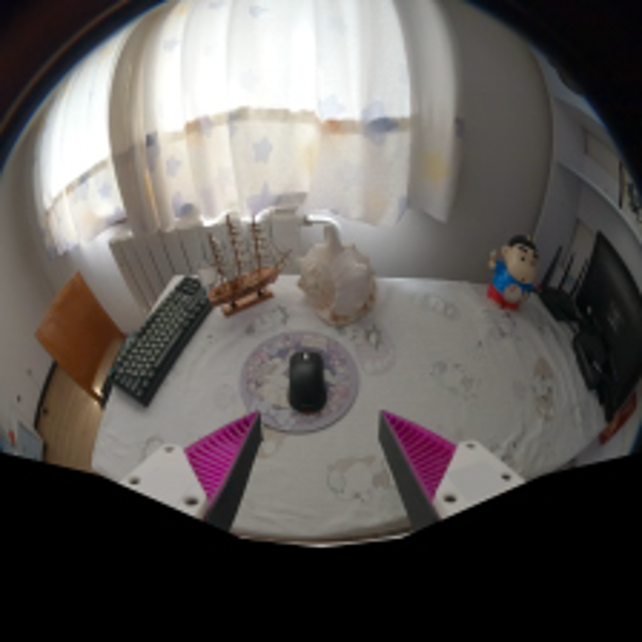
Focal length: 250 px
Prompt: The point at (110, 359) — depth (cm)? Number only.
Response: 76.4

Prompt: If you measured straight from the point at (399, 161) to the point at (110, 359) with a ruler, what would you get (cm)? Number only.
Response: 126.8

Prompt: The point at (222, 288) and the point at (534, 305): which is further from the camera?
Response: point at (534, 305)

